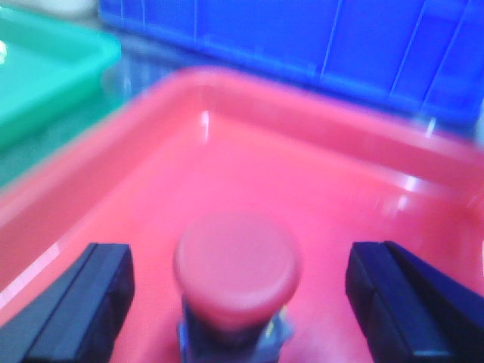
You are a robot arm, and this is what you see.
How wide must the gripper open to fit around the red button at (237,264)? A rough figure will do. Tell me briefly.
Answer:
In reality, the red button at (237,264) is 0.04 metres wide.
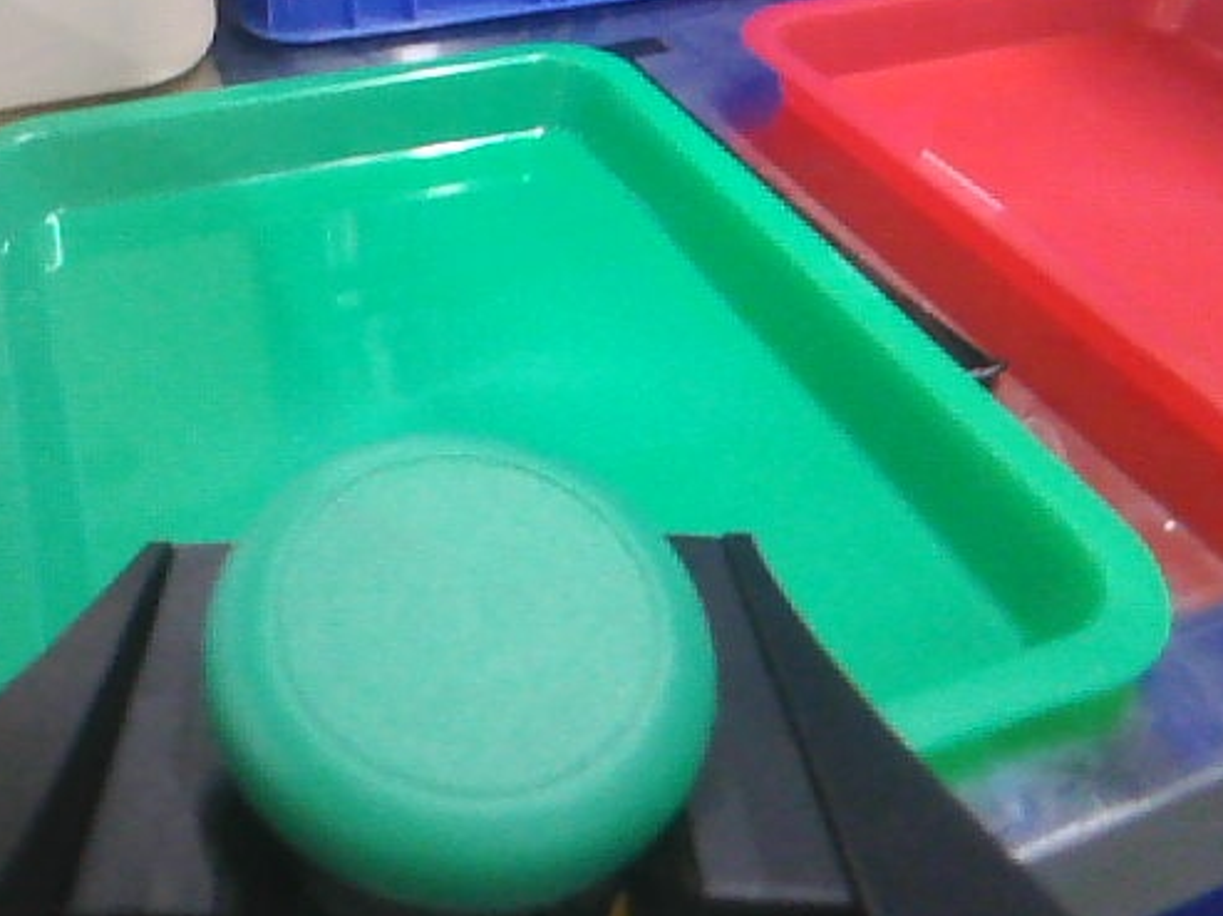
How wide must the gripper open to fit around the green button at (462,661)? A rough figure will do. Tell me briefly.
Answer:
In reality, the green button at (462,661) is 0.03 metres wide.
